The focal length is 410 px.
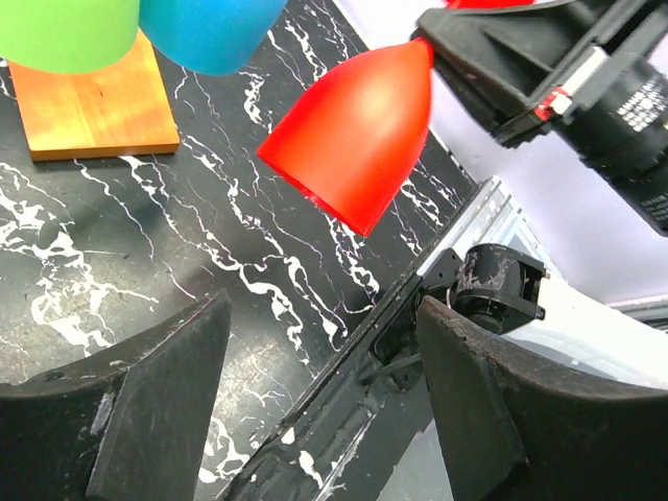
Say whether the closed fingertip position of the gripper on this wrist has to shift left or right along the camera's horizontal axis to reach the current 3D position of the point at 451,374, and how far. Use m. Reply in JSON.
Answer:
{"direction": "right", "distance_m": 0.035}

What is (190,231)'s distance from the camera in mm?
389

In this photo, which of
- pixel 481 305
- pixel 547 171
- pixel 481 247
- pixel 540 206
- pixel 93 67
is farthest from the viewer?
pixel 540 206

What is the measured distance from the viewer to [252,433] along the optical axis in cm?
36.5

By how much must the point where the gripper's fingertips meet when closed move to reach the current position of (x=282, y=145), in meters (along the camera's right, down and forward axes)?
(-0.022, -0.076, 0.069)

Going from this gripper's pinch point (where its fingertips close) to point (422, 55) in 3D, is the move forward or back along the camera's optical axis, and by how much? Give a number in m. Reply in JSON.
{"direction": "forward", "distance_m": 0.077}

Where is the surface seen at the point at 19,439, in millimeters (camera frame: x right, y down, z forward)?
(-40, 24, 52)

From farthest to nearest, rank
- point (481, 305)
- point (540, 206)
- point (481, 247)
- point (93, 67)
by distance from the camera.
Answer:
1. point (540, 206)
2. point (481, 247)
3. point (481, 305)
4. point (93, 67)

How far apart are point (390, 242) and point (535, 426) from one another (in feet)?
1.490

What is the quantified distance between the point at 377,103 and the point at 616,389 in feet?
0.586

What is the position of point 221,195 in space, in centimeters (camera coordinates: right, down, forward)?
(-10.6, -5.8, 41.6)

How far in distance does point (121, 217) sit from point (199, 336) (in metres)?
0.289

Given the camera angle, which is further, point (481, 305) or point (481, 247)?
point (481, 247)

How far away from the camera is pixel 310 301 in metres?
0.433

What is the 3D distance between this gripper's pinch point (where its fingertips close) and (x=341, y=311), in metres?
0.304

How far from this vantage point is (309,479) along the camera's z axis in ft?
1.245

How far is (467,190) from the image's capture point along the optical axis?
622mm

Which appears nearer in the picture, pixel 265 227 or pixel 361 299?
pixel 265 227

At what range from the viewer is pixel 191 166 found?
408mm

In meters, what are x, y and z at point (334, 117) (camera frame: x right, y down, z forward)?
(0.004, -0.070, 0.212)

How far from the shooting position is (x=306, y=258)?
445mm

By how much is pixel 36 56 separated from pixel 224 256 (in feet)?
0.763

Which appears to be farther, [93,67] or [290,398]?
[290,398]

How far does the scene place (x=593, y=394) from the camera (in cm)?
6.1

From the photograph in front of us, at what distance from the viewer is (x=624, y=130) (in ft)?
0.743

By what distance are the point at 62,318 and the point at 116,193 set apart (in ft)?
0.382

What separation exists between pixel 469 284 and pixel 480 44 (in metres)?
0.234
